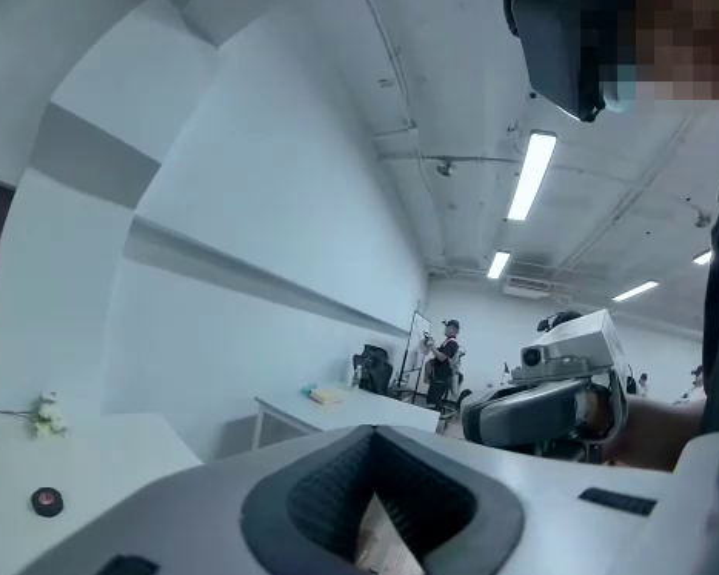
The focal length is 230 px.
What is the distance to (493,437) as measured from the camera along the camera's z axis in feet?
0.33

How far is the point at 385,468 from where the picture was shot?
84 mm

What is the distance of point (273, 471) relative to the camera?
0.194ft

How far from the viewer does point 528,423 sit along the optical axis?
3.85 inches

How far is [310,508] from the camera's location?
0.184 ft

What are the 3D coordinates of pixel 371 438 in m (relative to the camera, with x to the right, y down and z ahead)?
(0.005, 0.067, 0.090)

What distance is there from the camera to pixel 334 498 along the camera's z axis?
0.221 ft

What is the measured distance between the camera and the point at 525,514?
0.03 meters

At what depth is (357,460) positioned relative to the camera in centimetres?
8.3

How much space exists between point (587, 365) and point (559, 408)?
65mm

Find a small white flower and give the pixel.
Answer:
(48, 414)

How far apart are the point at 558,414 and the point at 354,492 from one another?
0.13 m

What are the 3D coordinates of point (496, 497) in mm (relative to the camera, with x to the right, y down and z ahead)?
(36, 56, 41)

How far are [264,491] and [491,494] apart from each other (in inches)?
2.57
